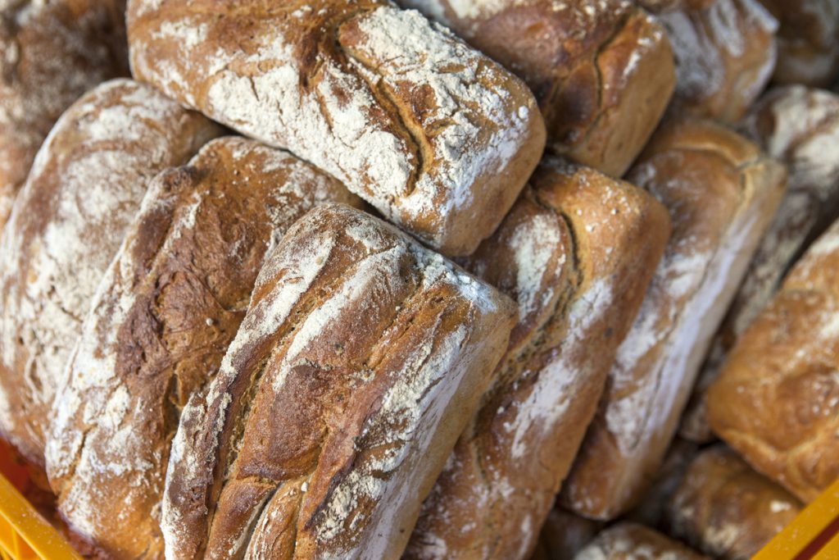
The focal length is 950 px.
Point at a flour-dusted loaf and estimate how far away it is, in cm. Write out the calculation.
Pixel: (676, 304)
Opposite edges: (602, 516), (733, 133)
Size in the image = √((733 - 602)² + (516 - 133)²) = 405 px
Physical size ≈ 23.0 cm
Distance from the camera = focal length × physical size / size in the image = 950 × 23.0 / 405 = 54.0 cm
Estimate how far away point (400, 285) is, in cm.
42.1
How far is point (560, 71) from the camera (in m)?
0.502
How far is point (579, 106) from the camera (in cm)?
50.5
